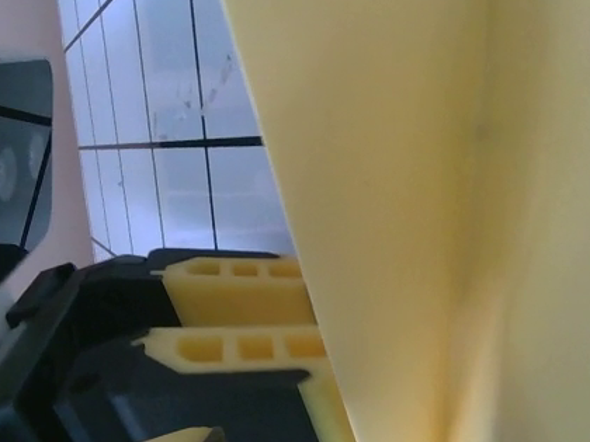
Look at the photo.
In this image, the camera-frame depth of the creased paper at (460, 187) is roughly 12 cm.
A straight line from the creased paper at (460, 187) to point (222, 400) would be 7 cm long.
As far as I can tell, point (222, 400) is 11 cm from the camera.
